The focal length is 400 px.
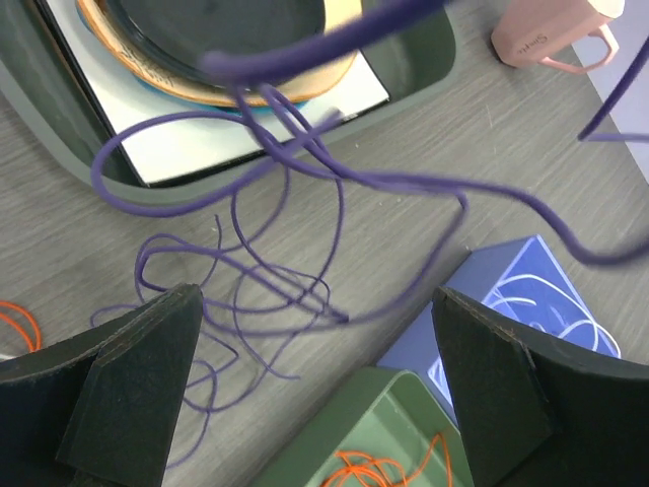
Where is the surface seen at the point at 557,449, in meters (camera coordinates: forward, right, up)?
(0.072, 0.042, -0.037)

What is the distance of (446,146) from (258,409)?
0.312m

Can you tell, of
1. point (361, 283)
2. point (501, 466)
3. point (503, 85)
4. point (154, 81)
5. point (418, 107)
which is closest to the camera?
point (501, 466)

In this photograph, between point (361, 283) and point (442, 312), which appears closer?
point (442, 312)

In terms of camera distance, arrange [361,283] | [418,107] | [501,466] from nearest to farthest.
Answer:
[501,466] → [361,283] → [418,107]

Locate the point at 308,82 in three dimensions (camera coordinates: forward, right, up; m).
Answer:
(0.279, -0.012, 0.115)

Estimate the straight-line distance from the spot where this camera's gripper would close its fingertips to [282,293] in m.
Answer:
0.166

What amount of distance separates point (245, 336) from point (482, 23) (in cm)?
46.1

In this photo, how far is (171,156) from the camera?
25.6 centimetres

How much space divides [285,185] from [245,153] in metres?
0.054

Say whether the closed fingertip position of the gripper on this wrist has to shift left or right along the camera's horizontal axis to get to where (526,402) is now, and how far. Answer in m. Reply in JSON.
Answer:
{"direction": "right", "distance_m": 0.045}

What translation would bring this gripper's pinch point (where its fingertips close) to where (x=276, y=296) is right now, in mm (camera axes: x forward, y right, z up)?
(159, -35, -21)

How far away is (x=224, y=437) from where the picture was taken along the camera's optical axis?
27.4cm

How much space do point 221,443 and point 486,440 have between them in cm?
22.2

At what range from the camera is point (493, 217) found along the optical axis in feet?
1.406

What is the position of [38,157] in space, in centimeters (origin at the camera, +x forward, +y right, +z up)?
(25.6, -18.7, 5.7)

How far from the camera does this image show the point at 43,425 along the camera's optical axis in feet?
0.211

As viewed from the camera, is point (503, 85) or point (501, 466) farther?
point (503, 85)

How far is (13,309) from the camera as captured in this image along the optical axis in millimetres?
236

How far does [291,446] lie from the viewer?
282 mm

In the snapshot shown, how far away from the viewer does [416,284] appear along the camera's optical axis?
368 millimetres

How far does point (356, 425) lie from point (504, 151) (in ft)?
1.166

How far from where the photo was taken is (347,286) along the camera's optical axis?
0.337 meters

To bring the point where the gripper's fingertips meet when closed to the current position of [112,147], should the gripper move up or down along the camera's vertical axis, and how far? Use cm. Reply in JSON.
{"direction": "up", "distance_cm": 7.8}

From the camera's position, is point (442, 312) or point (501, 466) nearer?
point (501, 466)

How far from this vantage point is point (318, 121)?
0.998ft

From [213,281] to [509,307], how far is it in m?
0.294
